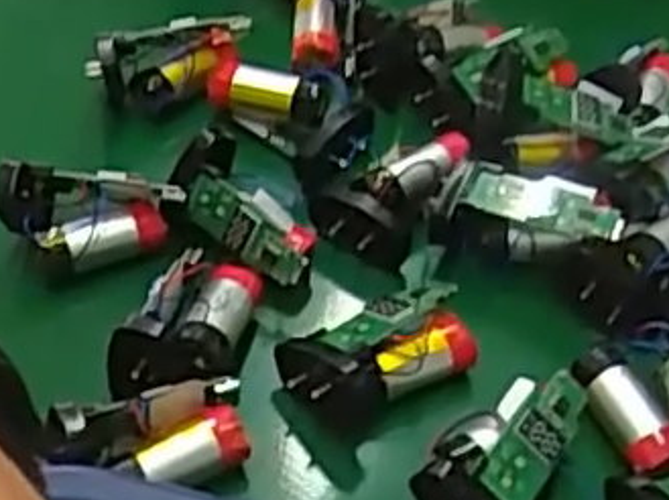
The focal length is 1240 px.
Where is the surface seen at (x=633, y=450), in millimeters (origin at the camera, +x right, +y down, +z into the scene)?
(76, 51, 321)

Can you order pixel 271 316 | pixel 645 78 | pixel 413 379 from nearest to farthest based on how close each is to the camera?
pixel 413 379, pixel 271 316, pixel 645 78

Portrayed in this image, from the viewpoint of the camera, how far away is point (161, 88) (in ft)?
1.312

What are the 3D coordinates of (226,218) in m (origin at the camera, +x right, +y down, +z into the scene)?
(-0.031, -0.009, 0.356)

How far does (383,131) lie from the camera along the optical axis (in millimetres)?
423

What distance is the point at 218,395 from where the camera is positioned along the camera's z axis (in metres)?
0.321

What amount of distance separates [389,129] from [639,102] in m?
0.083

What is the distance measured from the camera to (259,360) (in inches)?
14.44

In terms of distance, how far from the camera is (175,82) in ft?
1.320

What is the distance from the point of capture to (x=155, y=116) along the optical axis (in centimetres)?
40.8

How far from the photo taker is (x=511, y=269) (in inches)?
14.60

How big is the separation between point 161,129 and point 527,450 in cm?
17.2

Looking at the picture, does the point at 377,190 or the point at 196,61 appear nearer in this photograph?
the point at 377,190

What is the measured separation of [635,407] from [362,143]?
0.116m

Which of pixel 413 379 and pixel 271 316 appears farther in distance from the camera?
pixel 271 316

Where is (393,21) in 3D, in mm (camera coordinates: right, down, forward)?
(19, -75, 406)

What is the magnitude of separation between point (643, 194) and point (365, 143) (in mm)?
85

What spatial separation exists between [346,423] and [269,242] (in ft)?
0.180

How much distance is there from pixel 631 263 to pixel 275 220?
0.101m

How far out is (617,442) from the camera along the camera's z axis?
12.83 inches

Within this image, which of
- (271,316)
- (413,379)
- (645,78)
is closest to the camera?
(413,379)

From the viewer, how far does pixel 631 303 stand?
351 millimetres
